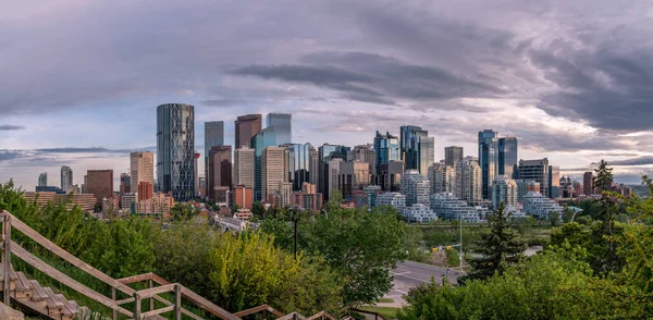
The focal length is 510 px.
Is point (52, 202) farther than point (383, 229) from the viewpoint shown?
No

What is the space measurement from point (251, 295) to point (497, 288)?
5.33 m

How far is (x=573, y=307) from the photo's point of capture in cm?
898

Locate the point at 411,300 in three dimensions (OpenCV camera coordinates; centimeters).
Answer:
(215, 355, 1291)

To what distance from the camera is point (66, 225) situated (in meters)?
12.4

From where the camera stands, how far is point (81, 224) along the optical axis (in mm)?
13070

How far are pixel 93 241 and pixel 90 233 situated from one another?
0.27 metres

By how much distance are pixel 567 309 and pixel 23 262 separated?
10826 mm

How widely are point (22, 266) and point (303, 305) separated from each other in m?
5.89

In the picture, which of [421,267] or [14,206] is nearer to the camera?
[14,206]

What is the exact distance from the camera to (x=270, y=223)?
20.2 metres

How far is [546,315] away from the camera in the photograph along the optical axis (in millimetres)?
10172

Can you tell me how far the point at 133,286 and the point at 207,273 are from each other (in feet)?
5.54

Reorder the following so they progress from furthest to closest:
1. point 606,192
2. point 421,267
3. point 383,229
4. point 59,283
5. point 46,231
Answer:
point 421,267 > point 383,229 > point 46,231 > point 59,283 > point 606,192

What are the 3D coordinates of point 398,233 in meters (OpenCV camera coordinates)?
(2.70, 2.74, 19.08)

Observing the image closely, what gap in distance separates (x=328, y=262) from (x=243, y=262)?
25.8 ft

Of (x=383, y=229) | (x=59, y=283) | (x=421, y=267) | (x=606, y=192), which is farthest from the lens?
(x=421, y=267)

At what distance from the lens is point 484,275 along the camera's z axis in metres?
24.6

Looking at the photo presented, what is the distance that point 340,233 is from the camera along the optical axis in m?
18.8

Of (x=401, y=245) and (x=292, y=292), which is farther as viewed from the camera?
(x=401, y=245)

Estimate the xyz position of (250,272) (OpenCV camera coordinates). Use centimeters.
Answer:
(-167, 249, 1131)

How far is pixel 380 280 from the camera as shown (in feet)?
61.4

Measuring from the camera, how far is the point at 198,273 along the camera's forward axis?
12195 millimetres
